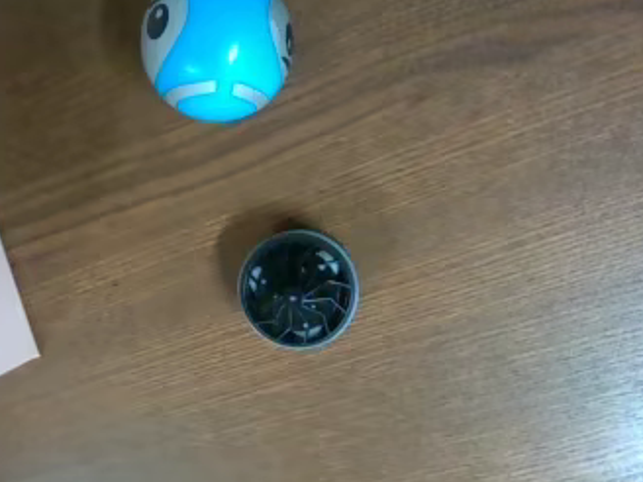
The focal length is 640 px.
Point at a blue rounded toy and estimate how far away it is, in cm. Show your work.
Location: (214, 44)
Opposite edges: (142, 42), (293, 42)
Size in pixels = 293 - 142 = 151 px
Real size: about 5.8 cm
Depth = focal length * real size / size in pixels = 640 * 5.8 / 151 = 24.6 cm
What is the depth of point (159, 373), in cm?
32.1
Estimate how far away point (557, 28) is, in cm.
25.9
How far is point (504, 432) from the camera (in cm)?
29.3
